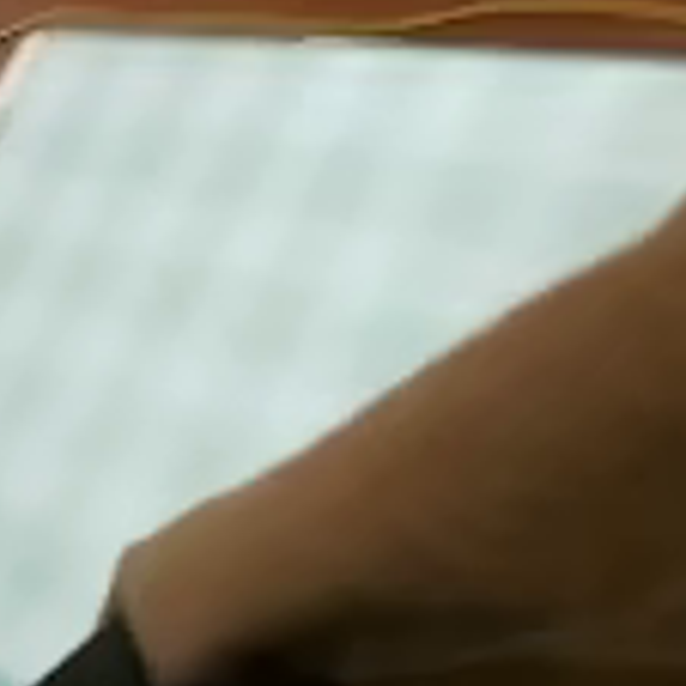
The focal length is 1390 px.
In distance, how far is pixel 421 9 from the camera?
0.707 m

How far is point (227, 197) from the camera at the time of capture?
724 millimetres

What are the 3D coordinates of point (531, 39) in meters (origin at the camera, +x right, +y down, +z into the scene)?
(0.086, -0.140, 0.661)

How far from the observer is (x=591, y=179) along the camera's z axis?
61.2 centimetres

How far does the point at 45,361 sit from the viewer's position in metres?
0.748

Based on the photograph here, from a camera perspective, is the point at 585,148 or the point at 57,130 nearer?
the point at 585,148

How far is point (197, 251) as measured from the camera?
721 millimetres

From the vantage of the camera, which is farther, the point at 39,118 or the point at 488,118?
the point at 39,118

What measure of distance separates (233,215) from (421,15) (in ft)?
0.446

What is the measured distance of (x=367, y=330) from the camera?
64.5 centimetres

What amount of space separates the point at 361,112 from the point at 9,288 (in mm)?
236

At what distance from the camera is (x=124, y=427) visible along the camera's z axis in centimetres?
70.1

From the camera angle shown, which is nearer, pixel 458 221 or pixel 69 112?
pixel 458 221

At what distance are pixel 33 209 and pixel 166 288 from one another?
5.34 inches

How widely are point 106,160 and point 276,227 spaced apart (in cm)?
14.4

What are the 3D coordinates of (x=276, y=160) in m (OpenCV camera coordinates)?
(-0.034, -0.093, 0.715)

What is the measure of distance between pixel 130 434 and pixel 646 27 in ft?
1.009

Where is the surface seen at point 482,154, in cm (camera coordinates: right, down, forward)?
(6.3, -8.6, 64.8)

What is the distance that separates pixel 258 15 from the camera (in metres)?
0.772

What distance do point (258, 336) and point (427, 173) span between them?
0.111 m

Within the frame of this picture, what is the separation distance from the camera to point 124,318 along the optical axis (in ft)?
2.388
